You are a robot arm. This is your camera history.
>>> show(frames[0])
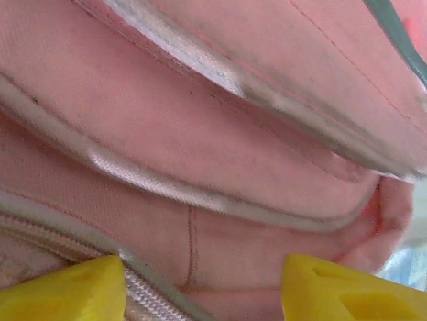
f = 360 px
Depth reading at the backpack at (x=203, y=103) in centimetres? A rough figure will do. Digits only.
11
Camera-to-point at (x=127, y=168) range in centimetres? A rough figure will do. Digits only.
9
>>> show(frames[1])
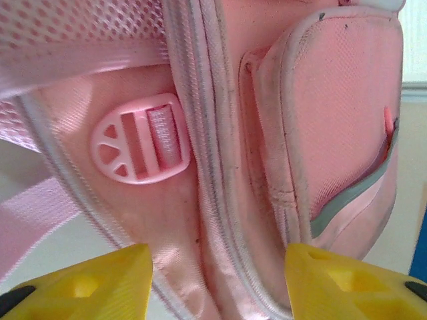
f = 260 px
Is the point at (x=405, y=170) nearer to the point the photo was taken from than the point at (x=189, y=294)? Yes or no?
no
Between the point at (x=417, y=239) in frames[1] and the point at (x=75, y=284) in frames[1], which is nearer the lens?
point at (x=75, y=284) in frames[1]
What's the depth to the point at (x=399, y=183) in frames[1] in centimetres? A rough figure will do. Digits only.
67
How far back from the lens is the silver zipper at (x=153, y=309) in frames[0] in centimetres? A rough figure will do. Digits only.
9
